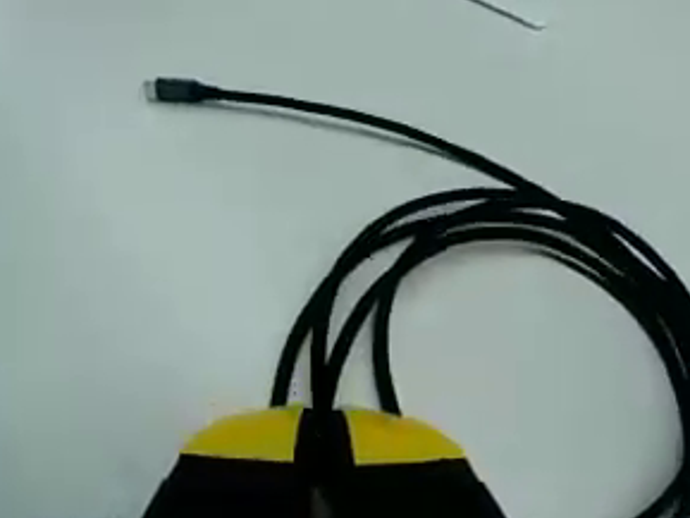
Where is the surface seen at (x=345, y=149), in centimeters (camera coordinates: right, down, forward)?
(0.0, -4.6, 20.9)

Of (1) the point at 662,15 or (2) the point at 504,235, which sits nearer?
(2) the point at 504,235

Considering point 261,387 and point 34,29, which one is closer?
point 261,387

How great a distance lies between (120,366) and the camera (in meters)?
0.14

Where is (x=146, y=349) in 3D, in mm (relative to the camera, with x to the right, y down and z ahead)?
(-59, 29, 144)

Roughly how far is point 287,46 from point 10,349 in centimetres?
20.7

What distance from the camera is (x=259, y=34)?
0.26 meters

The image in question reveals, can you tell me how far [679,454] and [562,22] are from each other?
0.31 m

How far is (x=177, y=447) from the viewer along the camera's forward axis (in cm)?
12.7

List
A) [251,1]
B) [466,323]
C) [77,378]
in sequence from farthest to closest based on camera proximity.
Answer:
[251,1]
[466,323]
[77,378]

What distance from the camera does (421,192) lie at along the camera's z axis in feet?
0.65

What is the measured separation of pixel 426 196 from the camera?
0.18 m

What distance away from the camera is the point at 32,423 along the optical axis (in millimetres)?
123

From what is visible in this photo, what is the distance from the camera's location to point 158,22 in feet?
0.88

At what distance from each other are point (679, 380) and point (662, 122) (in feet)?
0.59

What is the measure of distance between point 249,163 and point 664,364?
17.9 centimetres

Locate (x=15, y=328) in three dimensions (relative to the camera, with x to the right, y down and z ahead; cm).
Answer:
(-10.8, 2.6, 14.0)

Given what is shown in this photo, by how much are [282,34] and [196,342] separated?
19.4 centimetres

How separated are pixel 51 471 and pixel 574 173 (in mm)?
234

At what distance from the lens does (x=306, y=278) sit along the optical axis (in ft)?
0.55

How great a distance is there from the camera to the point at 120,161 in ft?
0.63

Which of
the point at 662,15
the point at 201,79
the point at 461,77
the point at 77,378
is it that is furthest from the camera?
the point at 662,15

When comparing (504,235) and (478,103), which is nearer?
(504,235)
